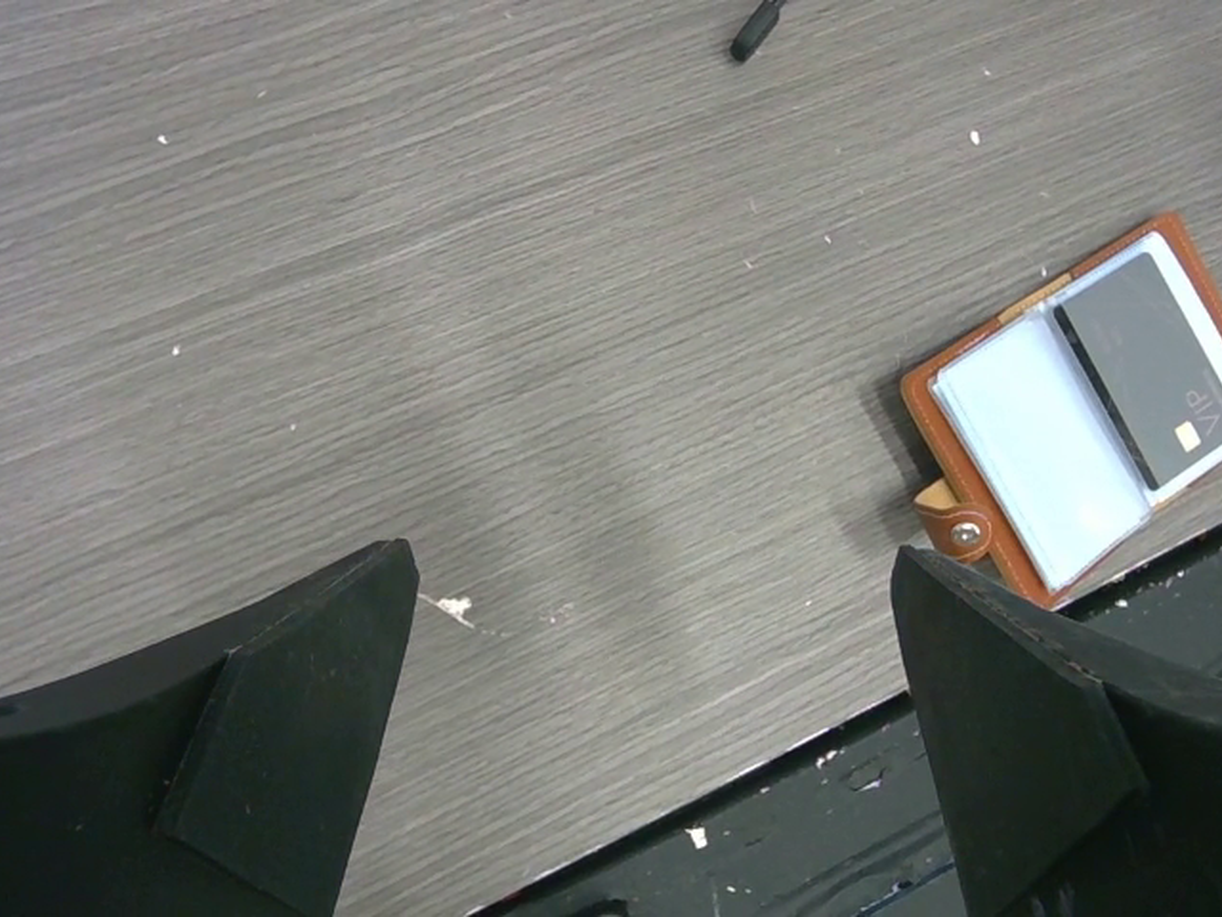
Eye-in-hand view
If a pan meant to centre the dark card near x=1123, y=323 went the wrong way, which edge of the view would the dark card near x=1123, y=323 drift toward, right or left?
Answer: Right.
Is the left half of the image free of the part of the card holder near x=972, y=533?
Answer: Yes.
